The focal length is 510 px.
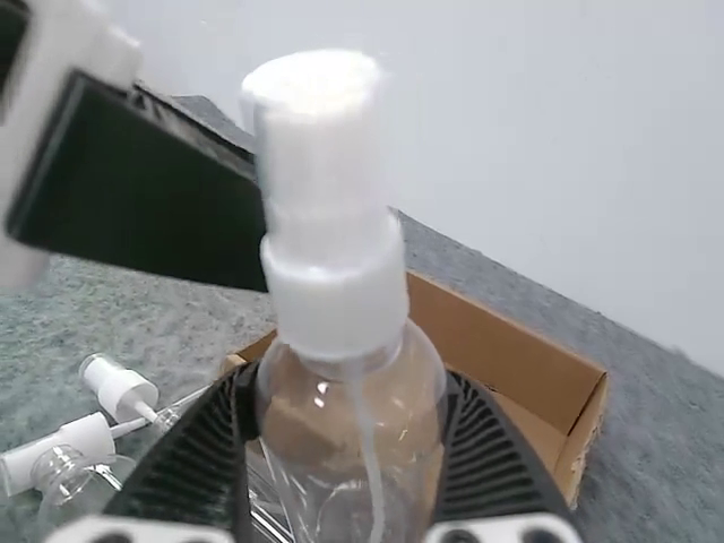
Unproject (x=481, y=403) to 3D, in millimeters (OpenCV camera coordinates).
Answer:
(23, 28, 109)

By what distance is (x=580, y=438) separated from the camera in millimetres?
269

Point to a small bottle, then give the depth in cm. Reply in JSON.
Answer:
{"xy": [79, 481], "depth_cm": 21.8}

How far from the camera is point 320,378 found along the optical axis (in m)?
0.106

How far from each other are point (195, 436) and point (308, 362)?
2.5 centimetres

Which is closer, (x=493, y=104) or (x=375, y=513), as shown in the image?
(x=375, y=513)

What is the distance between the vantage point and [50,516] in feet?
0.690

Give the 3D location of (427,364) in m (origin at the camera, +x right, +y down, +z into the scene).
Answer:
(0.012, 0.020, 0.113)

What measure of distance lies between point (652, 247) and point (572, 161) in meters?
0.098

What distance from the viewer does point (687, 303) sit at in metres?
0.425

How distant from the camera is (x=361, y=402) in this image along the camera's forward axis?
0.346 ft

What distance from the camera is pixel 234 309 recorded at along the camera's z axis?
356 mm

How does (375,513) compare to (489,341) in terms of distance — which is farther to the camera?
(489,341)

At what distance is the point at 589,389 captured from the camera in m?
0.304

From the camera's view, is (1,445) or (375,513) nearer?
(375,513)

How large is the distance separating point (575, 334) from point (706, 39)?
0.793ft

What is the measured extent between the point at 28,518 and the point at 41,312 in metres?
0.143

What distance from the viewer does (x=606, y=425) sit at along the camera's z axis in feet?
1.105
